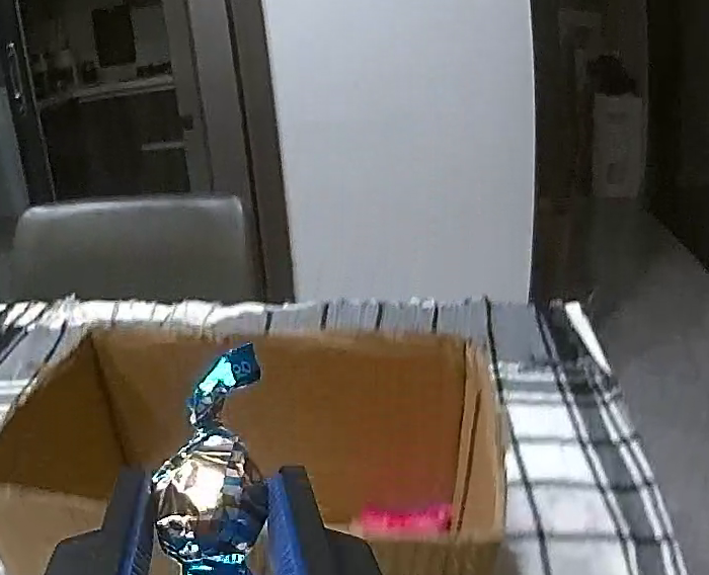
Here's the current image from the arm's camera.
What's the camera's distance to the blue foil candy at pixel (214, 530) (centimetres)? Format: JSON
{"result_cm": 10}
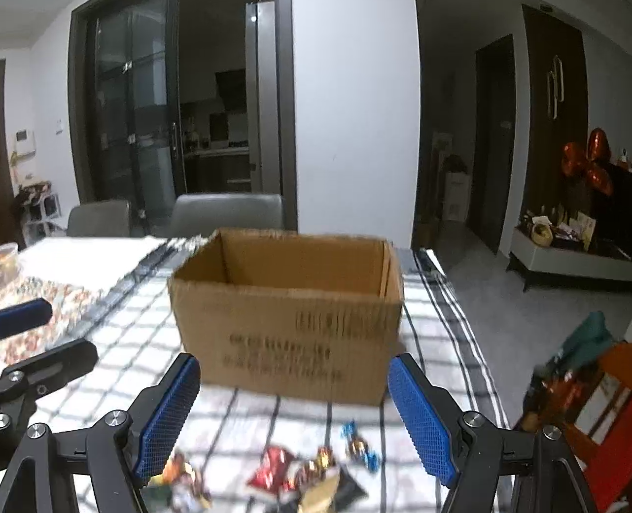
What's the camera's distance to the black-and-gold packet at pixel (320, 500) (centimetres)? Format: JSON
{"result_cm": 20}
